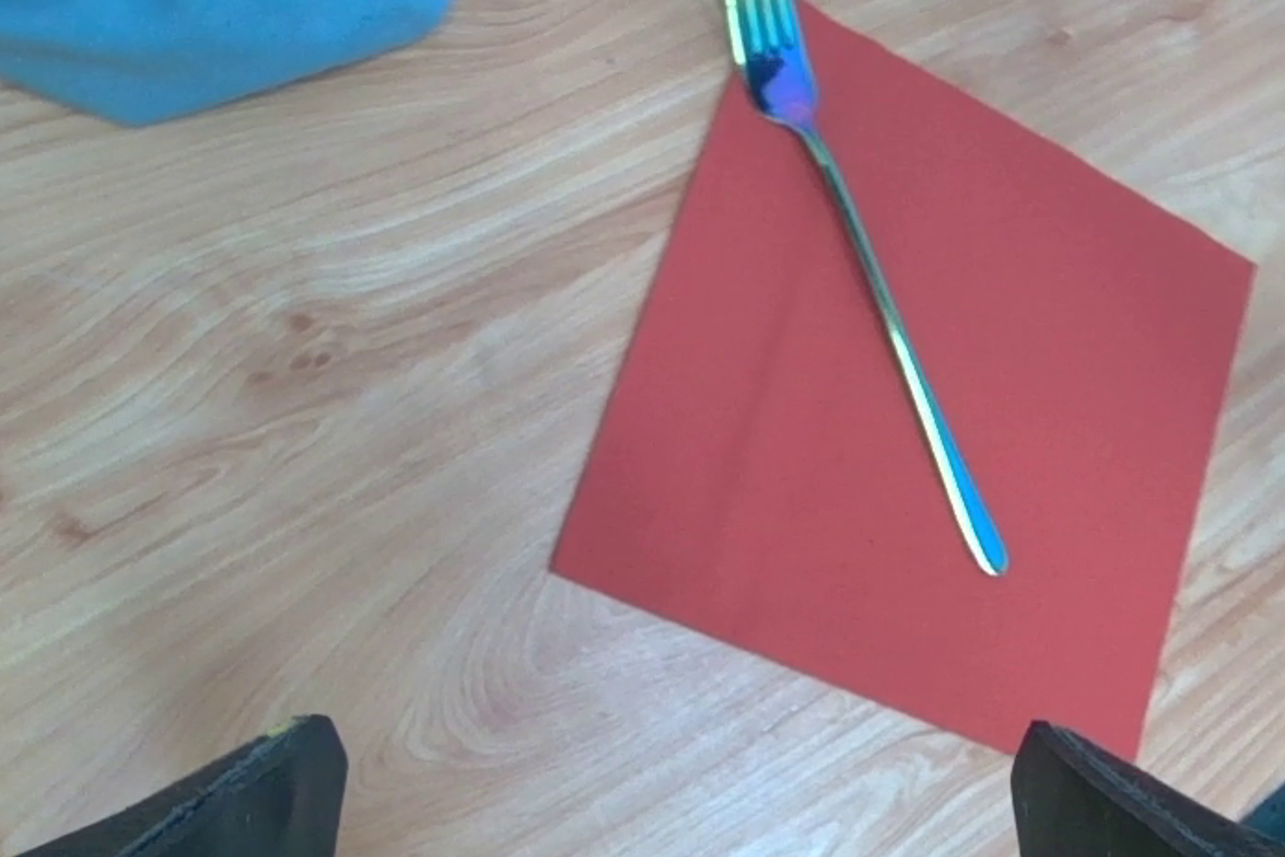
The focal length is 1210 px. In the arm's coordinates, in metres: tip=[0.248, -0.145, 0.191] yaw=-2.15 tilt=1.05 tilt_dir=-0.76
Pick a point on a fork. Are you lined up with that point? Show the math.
Fork: at (761, 10)
Going straight down, the gripper lands at: (471, 764)
Gap right in the image ≈ 0.077 m
Gap up in the image ≈ 0.232 m
Image right, in the arm's axes = (cos(yaw), sin(yaw)) = (cos(-2.15), sin(-2.15)) = (-0.547, -0.837)
Image up, in the arm's axes = (-sin(yaw), cos(yaw)) = (0.837, -0.547)
Move = gap right * image right + gap up * image up = 0.077 * (-0.547, -0.837) + 0.232 * (0.837, -0.547) = (0.152, -0.191) m
New position = tip + move = (0.248, -0.145) + (0.152, -0.191) = (0.400, -0.336) m
Distance to move = sqrt(0.152^2 + (-0.191)^2) = 0.244 m
Lined up (within 0.02 m)? 0.244 >= 0.02, so no
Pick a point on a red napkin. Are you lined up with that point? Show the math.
Red napkin: at (761, 520)
Going straight down, the gripper lands at: (471, 764)
Gap right in the image ≈ 0.082 m
Gap up in the image ≈ 0.073 m
Image right, in the arm's axes = (cos(yaw), sin(yaw)) = (cos(-2.15), sin(-2.15)) = (-0.547, -0.837)
Image up, in the arm's axes = (-sin(yaw), cos(yaw)) = (0.837, -0.547)
Move = gap right * image right + gap up * image up = 0.082 * (-0.547, -0.837) + 0.073 * (0.837, -0.547) = (0.016, -0.109) m
New position = tip + move = (0.248, -0.145) + (0.016, -0.109) = (0.264, -0.254) m
Distance to move = sqrt(0.016^2 + (-0.109)^2) = 0.110 m
Lined up (within 0.02 m)? 0.110 >= 0.02, so no
